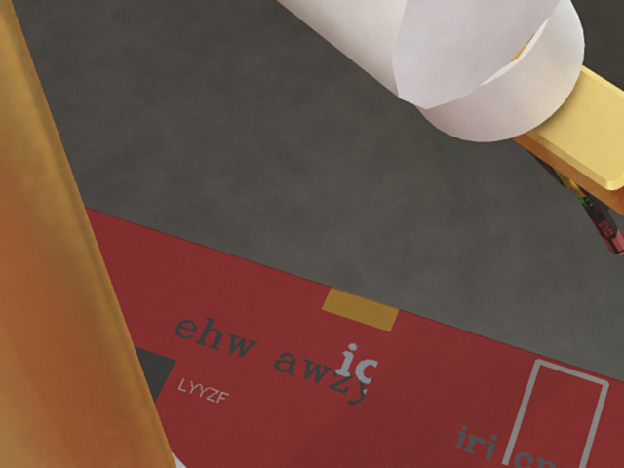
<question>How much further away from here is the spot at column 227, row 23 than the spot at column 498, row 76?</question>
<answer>Close to 157.8 centimetres.</answer>
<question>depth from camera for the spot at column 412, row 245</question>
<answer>About 179.6 centimetres.</answer>
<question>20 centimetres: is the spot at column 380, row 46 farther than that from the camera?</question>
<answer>yes</answer>
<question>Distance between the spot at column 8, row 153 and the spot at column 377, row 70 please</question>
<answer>It comes to 14.4 centimetres.</answer>
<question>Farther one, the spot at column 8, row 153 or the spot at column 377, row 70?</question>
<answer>The spot at column 377, row 70 lies farther out.</answer>
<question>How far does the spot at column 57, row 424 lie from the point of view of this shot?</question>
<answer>About 33.4 centimetres from the camera.</answer>
